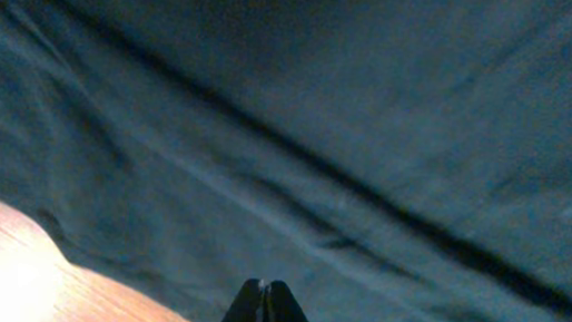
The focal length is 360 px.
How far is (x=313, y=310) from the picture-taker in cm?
17.1

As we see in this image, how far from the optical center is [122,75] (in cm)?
15.7

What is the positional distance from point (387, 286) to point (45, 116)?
0.591 ft

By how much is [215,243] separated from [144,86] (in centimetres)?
7.9

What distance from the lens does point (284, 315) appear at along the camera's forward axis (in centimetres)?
7.1

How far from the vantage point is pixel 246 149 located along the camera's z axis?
157 millimetres

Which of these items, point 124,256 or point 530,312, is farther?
point 124,256

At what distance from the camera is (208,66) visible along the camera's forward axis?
15.1cm

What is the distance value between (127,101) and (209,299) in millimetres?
103

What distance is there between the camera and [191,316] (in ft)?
0.598

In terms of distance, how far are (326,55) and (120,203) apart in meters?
0.119

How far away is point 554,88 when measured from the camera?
136 millimetres

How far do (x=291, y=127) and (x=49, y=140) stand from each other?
0.120 metres

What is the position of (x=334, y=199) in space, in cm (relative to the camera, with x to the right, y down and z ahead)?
(2.0, 1.7, 15.7)

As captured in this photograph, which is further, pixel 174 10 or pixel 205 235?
pixel 205 235

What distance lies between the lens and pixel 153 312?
0.186 m

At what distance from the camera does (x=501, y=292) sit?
0.155m

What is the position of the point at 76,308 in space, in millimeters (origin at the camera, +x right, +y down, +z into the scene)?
(-118, 82, 193)

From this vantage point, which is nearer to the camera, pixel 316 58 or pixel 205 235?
pixel 316 58

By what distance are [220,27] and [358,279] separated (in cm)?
12.4

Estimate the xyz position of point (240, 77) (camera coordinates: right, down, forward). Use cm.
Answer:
(-1.9, -3.5, 15.1)
